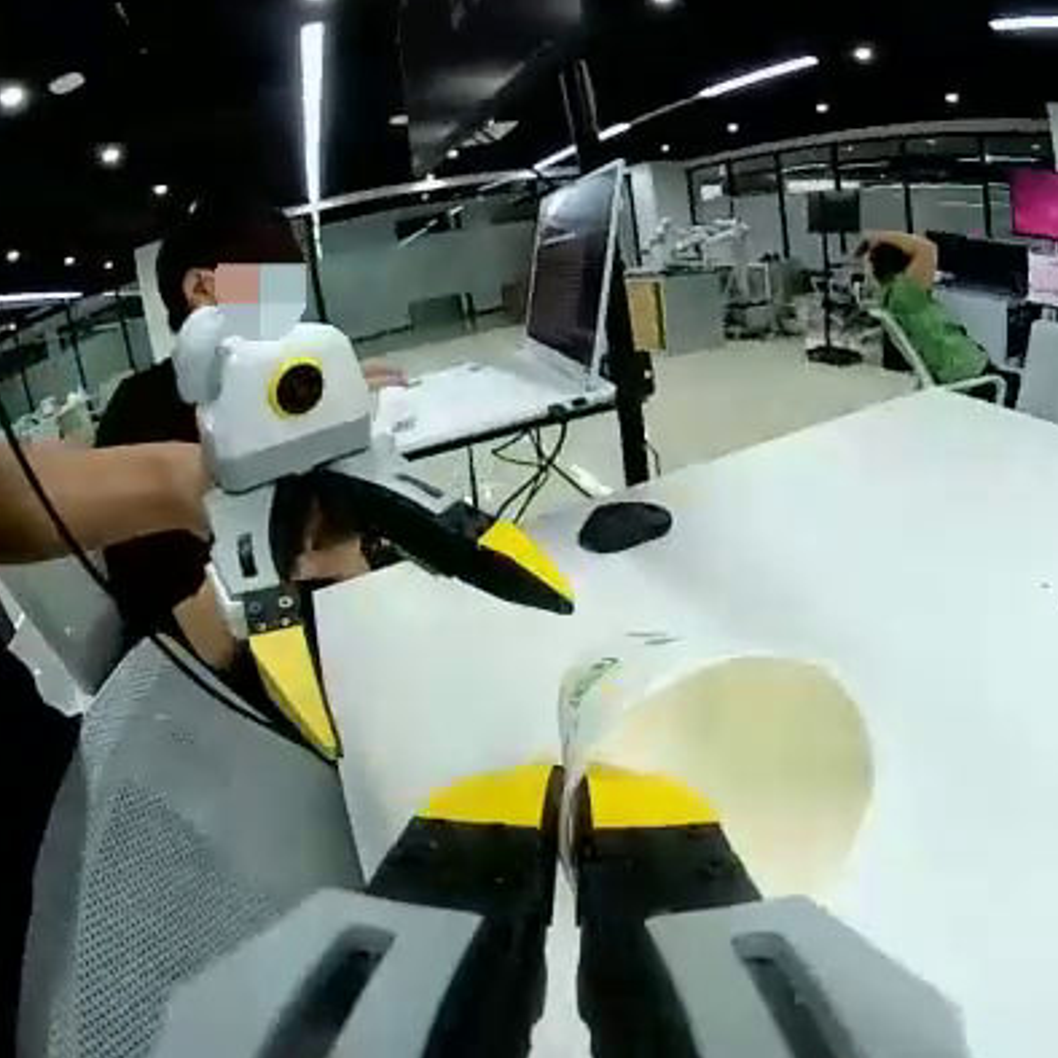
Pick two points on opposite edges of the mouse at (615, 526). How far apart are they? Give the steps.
True size: about 9.7 cm
Edges: (584, 526), (672, 526)
Size in the image = 672 - 584 = 88 px
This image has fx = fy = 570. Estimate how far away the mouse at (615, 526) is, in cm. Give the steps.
Depth = focal length * true size / size in the image = 570 * 9.7 / 88 = 62.8 cm
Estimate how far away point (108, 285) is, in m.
4.02
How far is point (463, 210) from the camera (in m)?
5.30
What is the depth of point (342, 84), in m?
2.94
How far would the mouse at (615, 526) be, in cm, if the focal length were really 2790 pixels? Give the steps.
Depth = focal length * true size / size in the image = 2790 * 9.7 / 88 = 307.5 cm
